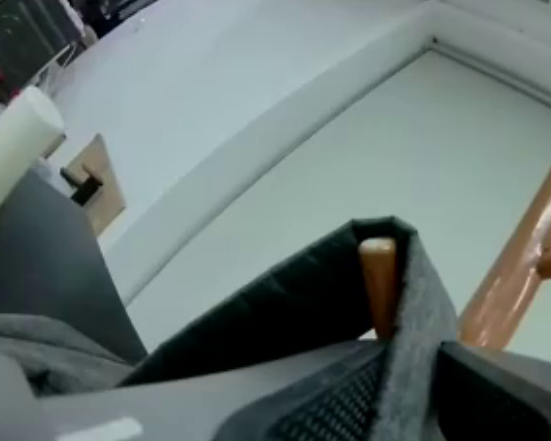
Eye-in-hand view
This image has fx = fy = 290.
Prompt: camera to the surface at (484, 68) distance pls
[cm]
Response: 102.1 cm.

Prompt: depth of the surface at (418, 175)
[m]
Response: 0.923 m.

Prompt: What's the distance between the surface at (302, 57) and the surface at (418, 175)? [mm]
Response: 710 mm.

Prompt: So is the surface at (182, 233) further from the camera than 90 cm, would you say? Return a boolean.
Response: True

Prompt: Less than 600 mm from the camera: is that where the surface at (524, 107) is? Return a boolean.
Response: False

